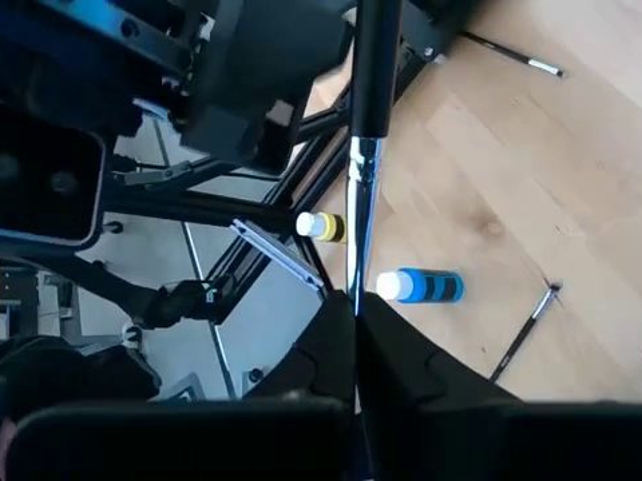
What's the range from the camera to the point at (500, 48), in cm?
It's 43.6 cm away.
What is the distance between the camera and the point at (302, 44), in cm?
Its depth is about 11.8 cm.
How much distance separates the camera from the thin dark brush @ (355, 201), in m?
0.090 m.
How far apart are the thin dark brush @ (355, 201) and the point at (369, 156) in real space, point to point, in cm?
Around 1.0 cm, point to point.
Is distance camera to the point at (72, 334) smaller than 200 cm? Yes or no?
No.
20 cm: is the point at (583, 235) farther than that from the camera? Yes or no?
Yes.
